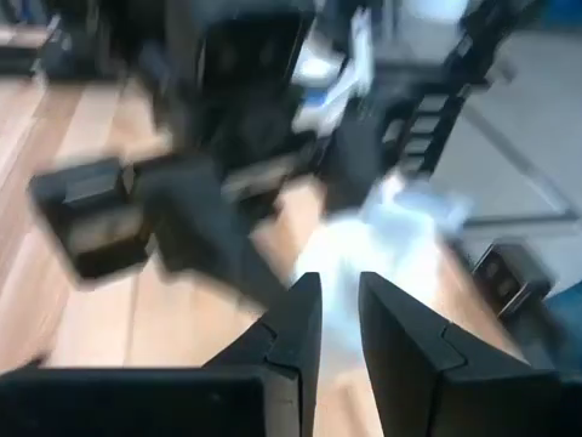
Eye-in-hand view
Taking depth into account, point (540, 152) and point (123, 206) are 276 centimeters apart.
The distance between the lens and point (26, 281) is 30 centimeters.
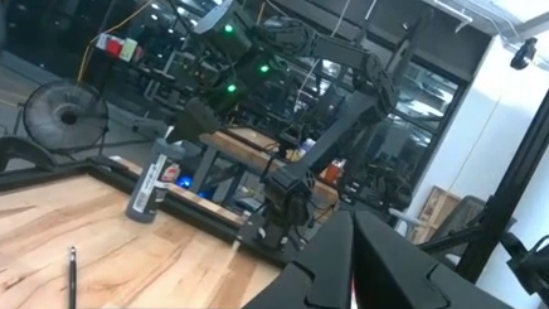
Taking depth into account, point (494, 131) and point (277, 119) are 228 centimeters apart.
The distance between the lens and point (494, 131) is 398 centimeters.
